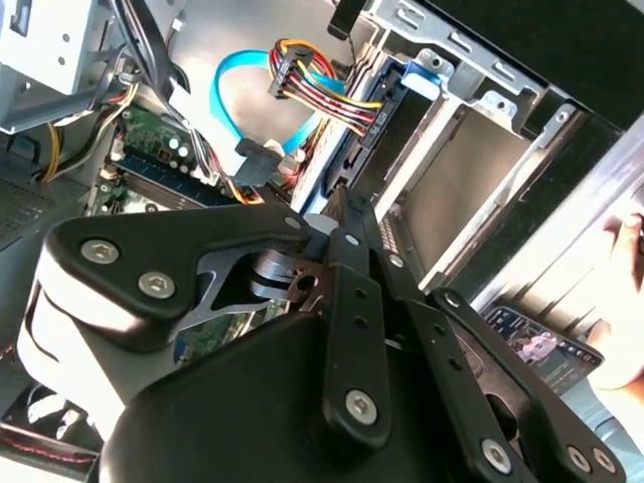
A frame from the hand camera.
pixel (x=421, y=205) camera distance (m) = 0.321
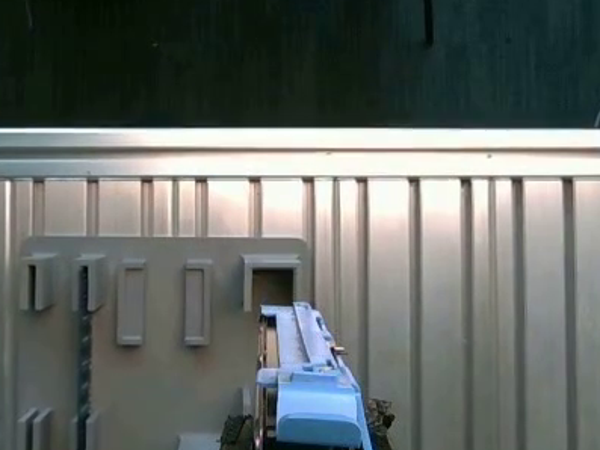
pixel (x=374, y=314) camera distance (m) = 0.453
